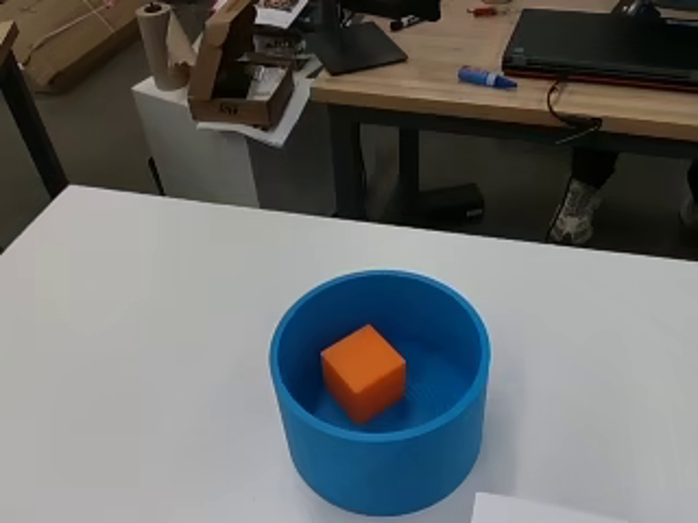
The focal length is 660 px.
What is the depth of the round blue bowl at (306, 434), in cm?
46.2
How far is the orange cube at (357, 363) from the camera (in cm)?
56.1
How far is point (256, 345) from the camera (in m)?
0.635
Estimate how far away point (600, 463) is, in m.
0.523
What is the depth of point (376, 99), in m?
1.222
